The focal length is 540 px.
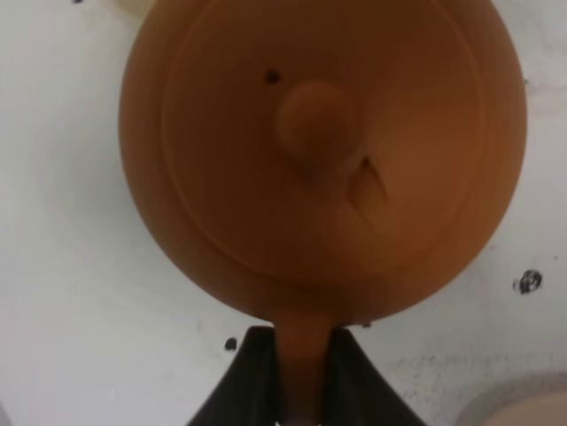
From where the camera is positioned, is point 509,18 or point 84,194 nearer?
point 509,18

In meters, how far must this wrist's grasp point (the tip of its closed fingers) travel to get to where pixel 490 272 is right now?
0.10

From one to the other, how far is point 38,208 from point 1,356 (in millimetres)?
129

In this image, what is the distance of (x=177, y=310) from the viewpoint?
26.7cm

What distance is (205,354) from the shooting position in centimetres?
27.1

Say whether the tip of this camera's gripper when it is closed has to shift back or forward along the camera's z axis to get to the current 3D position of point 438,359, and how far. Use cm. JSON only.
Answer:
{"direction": "forward", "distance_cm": 9.5}

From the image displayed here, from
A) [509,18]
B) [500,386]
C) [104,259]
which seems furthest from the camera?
[104,259]

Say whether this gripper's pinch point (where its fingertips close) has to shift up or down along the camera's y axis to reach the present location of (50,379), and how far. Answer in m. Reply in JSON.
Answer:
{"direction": "down", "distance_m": 0.071}

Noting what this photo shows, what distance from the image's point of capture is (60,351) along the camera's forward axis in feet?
1.05

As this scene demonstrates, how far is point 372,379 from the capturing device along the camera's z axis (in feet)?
0.32

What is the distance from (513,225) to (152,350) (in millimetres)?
192

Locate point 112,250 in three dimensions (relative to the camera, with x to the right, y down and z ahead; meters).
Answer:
(-0.088, 0.018, 0.270)

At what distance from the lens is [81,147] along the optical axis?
25.3 centimetres

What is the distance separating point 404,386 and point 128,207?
0.15 metres

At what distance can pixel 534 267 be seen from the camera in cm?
18.8

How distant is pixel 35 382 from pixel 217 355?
15.1 centimetres

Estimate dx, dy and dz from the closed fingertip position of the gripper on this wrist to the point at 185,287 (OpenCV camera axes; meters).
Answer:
(-0.053, 0.004, 0.135)

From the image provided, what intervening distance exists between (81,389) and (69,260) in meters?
0.09

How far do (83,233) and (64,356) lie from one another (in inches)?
3.62

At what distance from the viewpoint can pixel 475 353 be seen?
21.1 centimetres

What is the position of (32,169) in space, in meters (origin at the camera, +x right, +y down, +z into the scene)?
(-0.128, -0.023, 0.272)

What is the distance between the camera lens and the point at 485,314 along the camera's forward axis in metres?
0.20

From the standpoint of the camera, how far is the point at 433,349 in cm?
21.7

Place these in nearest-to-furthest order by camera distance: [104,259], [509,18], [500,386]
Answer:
[509,18] → [500,386] → [104,259]

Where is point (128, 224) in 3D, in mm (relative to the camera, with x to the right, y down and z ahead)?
(-77, 4, 259)

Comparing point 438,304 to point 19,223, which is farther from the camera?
point 19,223

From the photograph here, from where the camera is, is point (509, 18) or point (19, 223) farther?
point (19, 223)
